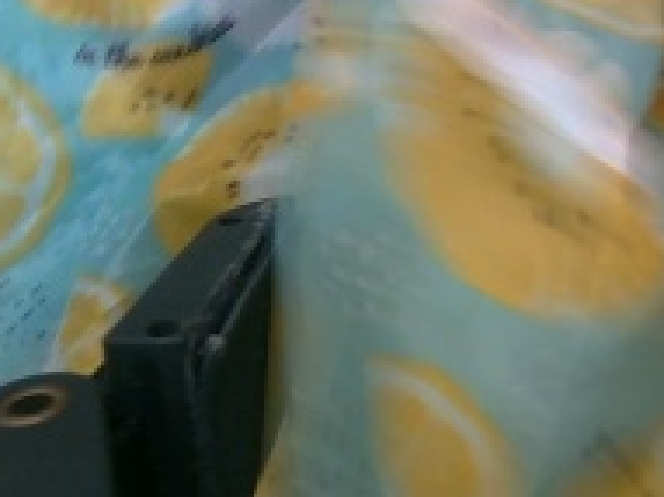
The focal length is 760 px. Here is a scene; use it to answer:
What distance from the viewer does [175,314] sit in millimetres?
75

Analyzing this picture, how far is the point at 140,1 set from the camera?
0.180m

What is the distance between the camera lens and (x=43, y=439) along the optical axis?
0.067 meters

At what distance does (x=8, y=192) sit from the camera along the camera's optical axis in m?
0.165

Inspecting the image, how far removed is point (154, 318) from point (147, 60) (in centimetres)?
11.3

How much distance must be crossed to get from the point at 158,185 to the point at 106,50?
0.035m

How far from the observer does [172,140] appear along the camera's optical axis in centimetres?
16.9

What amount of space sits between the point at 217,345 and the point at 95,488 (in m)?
0.017

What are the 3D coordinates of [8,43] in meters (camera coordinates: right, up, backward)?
(-0.070, 0.046, -0.178)

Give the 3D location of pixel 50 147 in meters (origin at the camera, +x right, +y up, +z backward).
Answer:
(-0.057, 0.021, -0.168)

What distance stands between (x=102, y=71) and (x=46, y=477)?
0.418ft

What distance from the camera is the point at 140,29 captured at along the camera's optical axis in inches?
6.95

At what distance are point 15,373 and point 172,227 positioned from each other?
38 millimetres

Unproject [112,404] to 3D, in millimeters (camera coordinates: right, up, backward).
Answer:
(-19, -14, -73)

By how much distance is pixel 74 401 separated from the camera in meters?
0.071

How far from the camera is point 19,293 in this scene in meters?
0.159

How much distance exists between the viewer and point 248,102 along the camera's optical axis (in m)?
0.172
